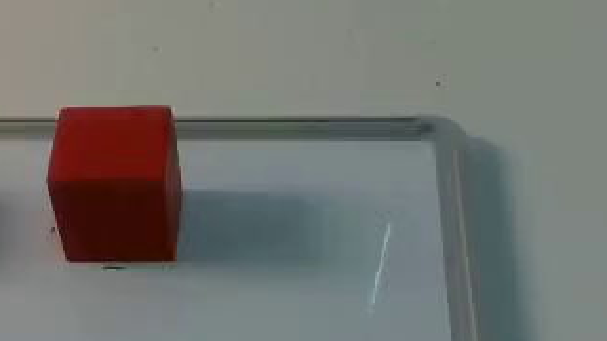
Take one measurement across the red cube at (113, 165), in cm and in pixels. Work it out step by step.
Actual size ≈ 6.7 cm
Edge pixels: (113, 107), (113, 261)
Size in the image = 261 - 107 = 154 px
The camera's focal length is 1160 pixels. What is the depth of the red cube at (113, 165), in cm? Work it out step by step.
Distance from the camera = focal length * actual size / size in the image = 1160 * 6.7 / 154 = 50.5 cm
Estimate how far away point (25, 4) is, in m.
0.67
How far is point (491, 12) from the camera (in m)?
0.65
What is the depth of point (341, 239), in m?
0.53
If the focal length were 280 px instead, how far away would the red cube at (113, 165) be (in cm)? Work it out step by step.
Distance from the camera = focal length * actual size / size in the image = 280 * 6.7 / 154 = 12.2 cm
